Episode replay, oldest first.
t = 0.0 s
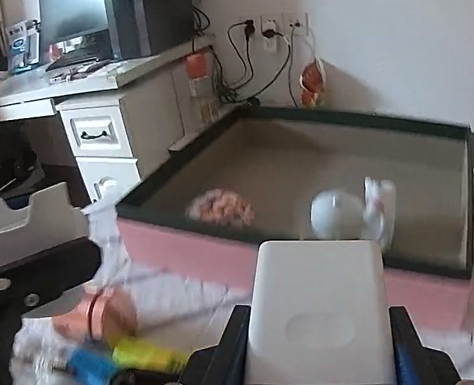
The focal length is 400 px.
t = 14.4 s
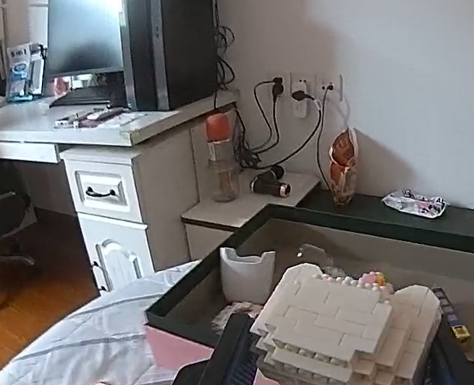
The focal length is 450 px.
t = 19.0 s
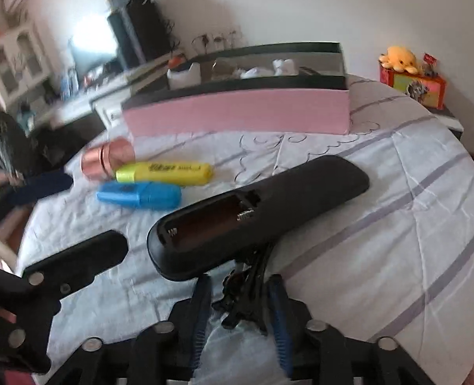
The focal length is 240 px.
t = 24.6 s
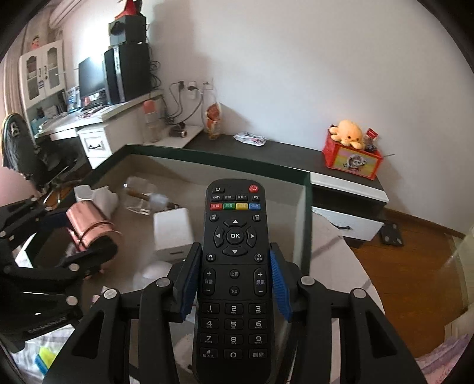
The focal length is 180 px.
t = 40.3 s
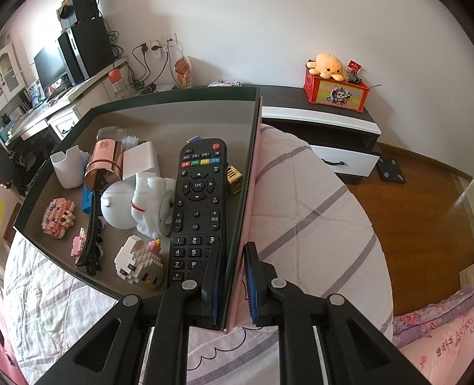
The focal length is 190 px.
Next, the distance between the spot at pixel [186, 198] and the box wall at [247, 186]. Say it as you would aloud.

six centimetres

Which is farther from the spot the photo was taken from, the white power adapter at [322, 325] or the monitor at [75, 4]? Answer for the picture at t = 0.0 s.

the monitor

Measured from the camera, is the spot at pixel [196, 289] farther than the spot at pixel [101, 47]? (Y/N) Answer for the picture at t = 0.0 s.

N

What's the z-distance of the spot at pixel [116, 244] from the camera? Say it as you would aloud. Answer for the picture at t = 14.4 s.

one hundred thirty-one centimetres

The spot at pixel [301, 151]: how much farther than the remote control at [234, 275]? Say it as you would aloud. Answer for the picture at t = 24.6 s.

ninety centimetres

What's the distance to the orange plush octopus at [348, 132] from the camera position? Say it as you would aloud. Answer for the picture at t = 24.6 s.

seventy-five centimetres

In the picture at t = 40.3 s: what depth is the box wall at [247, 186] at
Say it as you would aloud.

twelve centimetres

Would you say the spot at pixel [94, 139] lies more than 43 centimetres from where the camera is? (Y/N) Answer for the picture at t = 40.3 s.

N

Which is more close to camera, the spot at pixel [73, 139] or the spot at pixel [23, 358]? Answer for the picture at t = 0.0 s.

the spot at pixel [23, 358]

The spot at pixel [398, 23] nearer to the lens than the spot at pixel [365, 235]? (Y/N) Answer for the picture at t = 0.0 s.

N

